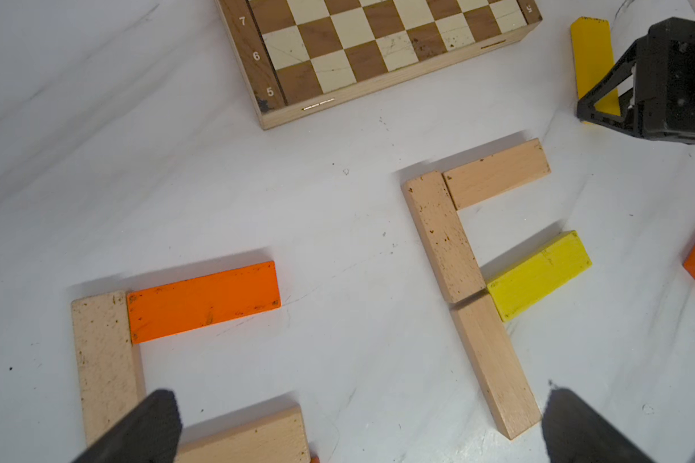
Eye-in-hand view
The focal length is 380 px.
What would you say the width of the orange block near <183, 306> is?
2.8 cm
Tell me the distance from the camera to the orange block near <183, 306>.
23.9 cm
